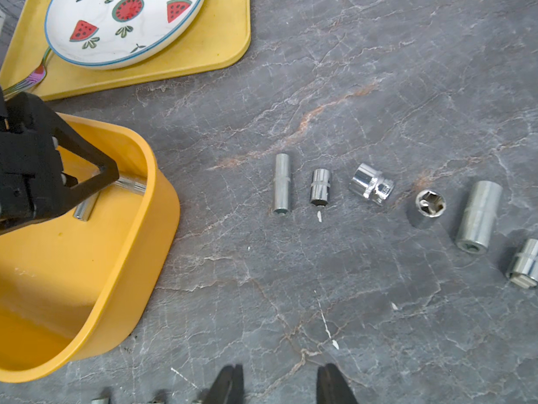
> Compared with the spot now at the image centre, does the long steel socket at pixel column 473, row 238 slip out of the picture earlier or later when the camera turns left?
earlier
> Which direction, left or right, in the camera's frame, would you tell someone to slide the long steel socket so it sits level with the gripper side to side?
left
